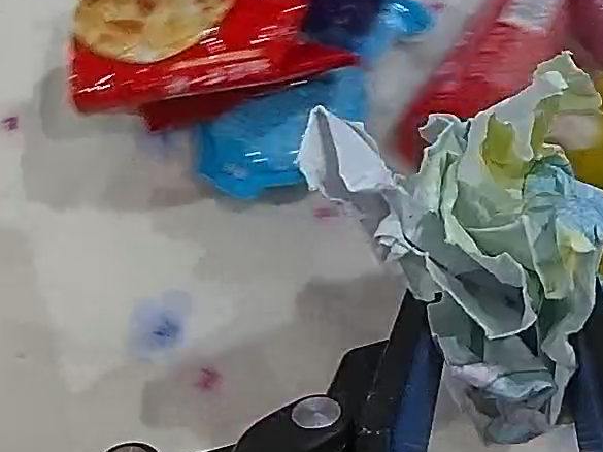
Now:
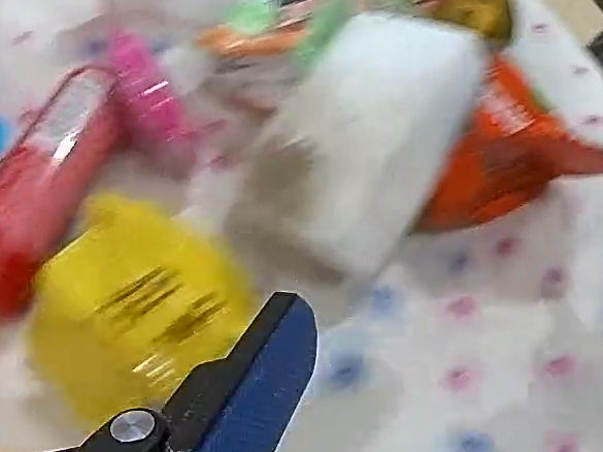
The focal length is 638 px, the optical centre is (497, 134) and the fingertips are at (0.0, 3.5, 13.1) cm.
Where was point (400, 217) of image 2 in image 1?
out of view
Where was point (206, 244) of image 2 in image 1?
out of view
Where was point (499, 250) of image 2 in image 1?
out of view
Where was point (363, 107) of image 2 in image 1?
out of view
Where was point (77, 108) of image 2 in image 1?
[542, 3]
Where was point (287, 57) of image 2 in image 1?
out of view
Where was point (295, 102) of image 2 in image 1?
out of view
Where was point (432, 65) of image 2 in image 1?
out of view
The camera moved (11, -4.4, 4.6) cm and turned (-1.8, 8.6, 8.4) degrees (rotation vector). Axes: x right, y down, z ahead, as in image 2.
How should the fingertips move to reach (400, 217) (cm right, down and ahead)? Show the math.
Match in image 1: out of view, so can't triangulate
Depth by eye ≈ 18.0 cm
Right of the camera = (x - centre x) × depth / focal length = (400 - 497) × 18.0 / 638 = -2.7 cm
Down from the camera = (y - centre y) × depth / focal length = (217 - 134) × 18.0 / 638 = 2.3 cm
Offset = (right, down, depth) - fingertips = (-2.7, 2.3, 18.0) - (0.0, 3.5, 13.1) = (-2.7, -1.2, 4.9) cm
Would closing now pinch that exact spot? no
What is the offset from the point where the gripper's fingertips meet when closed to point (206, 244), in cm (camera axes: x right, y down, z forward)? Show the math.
Match in image 1: out of view, so can't triangulate
Depth by eye ≈ 15.2 cm
Right of the camera ≈ -7.6 cm
Down from the camera ≈ 2.9 cm
Offset = (right, down, depth) - fingertips = (-7.6, 2.9, 15.2) - (0.0, 3.5, 13.1) = (-7.6, -0.6, 2.1) cm
Would closing now pinch that exact spot? no
